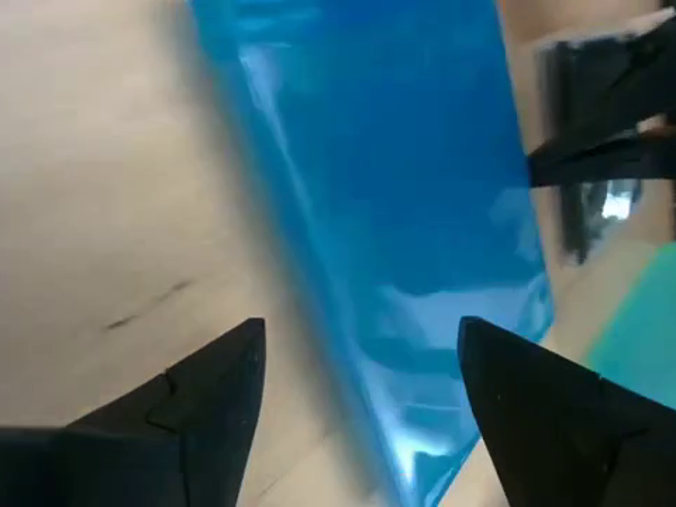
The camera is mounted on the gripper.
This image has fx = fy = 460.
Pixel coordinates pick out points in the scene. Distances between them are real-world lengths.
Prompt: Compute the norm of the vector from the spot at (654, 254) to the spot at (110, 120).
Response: Roughly 48.2 cm

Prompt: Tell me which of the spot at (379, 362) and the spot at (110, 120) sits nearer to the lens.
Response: The spot at (110, 120)

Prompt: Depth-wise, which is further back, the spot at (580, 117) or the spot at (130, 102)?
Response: The spot at (580, 117)

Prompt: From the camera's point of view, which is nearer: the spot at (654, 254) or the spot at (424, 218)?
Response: The spot at (424, 218)

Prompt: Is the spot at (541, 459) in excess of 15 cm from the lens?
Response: No

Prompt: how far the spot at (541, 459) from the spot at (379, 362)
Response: Roughly 8.5 cm

